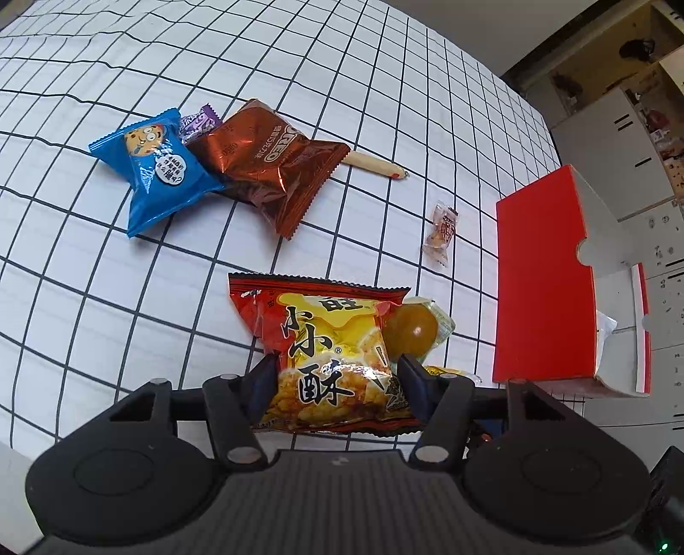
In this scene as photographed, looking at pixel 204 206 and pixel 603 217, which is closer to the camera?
pixel 204 206

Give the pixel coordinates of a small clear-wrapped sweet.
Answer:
[440, 233]

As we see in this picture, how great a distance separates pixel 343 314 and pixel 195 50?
27.4 centimetres

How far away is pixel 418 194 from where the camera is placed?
27.2cm

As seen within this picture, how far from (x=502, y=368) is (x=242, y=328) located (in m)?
0.221

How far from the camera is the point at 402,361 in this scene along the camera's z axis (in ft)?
0.436

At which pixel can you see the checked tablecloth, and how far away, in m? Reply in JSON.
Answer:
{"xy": [86, 265], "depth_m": 0.150}

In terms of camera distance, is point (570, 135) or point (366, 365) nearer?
point (366, 365)

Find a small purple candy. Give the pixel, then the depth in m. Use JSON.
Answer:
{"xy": [197, 124], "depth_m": 0.190}

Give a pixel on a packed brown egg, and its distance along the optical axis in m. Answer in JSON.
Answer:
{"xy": [413, 331], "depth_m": 0.202}

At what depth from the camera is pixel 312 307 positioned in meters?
0.146

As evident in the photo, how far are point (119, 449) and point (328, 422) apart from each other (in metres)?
0.090

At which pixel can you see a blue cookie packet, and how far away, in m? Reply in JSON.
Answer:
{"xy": [158, 169], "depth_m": 0.150}

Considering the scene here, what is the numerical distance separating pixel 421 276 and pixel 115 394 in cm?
23.3

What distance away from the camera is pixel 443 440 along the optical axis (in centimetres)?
6.4

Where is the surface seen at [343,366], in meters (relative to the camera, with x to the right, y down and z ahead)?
(0.002, 0.034, 0.132)

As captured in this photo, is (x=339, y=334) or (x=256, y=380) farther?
(x=339, y=334)

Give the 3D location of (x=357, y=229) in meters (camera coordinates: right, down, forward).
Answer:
(0.014, -0.042, 0.236)

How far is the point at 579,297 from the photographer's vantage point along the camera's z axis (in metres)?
0.201

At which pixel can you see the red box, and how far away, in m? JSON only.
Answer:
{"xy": [543, 282], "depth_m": 0.239}

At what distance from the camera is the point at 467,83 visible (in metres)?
0.385

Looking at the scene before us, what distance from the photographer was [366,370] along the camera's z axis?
132 mm

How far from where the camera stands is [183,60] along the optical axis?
20.5 centimetres
